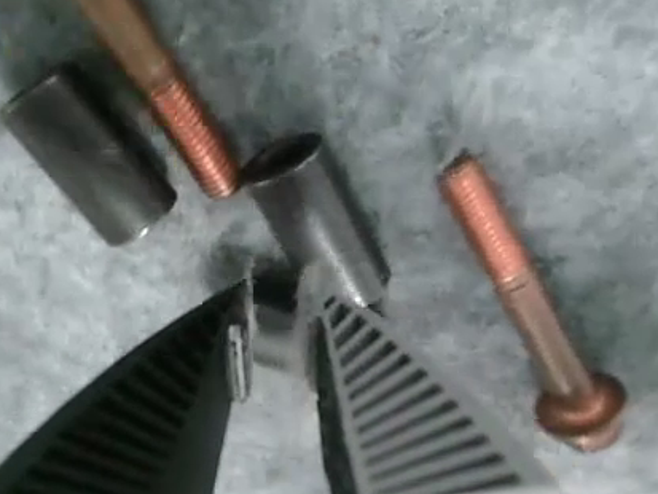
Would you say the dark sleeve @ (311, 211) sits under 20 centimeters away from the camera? Yes.
